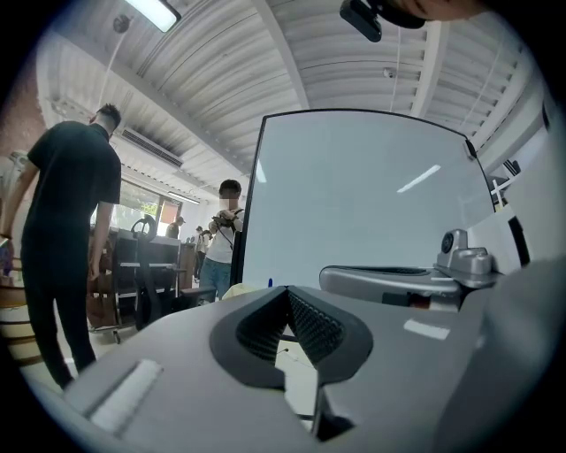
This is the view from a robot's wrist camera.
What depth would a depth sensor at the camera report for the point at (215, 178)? 3.35 m.
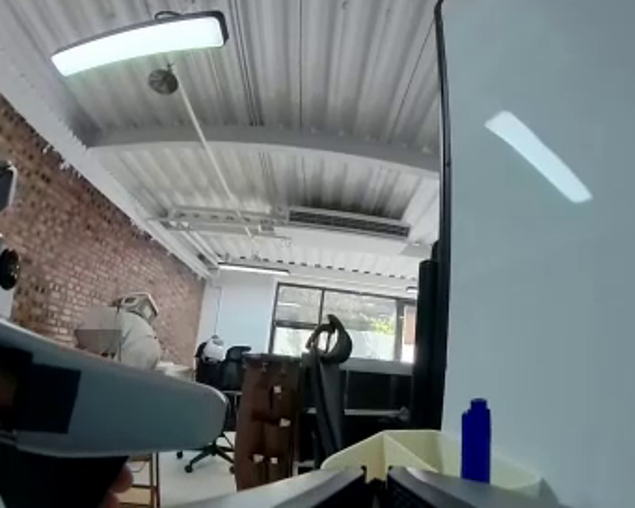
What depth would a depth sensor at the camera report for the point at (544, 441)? 0.10 m.
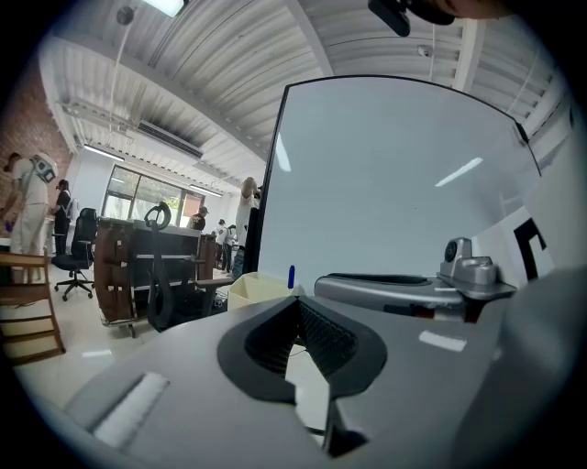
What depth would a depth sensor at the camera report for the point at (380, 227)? 0.26 m.
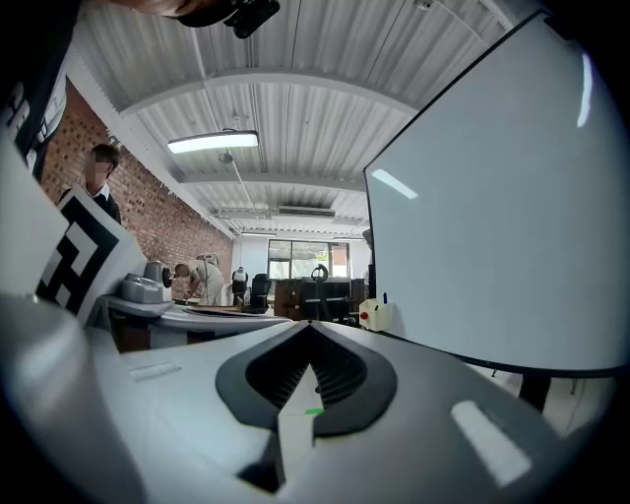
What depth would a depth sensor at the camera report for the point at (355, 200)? 3.39 m.
